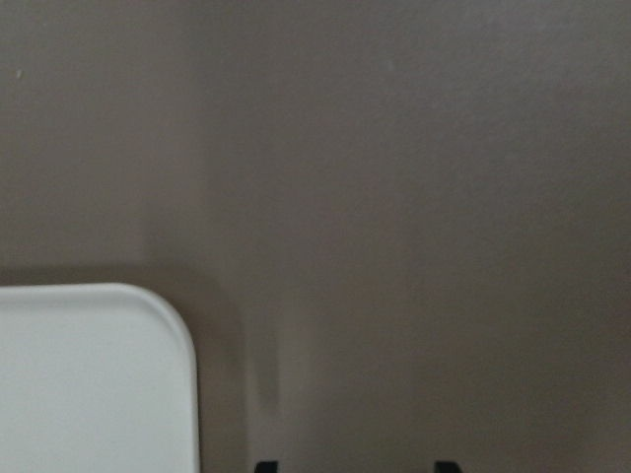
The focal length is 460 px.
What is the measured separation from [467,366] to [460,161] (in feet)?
0.285

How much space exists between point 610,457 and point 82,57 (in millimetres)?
302

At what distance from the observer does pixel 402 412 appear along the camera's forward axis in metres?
0.195

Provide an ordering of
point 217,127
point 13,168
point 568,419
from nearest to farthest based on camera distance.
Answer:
point 568,419
point 217,127
point 13,168

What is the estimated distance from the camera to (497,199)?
192mm

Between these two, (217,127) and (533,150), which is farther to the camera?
(217,127)

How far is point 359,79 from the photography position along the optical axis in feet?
0.676

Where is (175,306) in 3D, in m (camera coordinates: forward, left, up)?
(0.217, 0.067, -0.034)

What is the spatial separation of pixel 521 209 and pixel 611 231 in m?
0.036

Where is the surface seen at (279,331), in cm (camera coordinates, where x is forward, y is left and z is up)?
(20.7, 1.7, -4.4)

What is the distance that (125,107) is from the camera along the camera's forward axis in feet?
0.746

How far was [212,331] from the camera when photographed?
213 millimetres

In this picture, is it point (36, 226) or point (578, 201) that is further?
point (36, 226)

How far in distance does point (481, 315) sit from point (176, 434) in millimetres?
147

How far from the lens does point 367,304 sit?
0.200 metres

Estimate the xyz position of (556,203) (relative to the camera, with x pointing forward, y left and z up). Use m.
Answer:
(0.188, -0.099, 0.013)

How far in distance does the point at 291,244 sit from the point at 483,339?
92 mm

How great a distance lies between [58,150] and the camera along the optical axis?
0.234 m

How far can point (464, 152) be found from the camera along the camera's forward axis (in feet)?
0.643

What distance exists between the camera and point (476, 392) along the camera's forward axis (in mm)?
190

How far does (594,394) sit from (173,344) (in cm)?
18.2

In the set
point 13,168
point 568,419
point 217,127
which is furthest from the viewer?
point 13,168

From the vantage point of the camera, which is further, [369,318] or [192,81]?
[192,81]
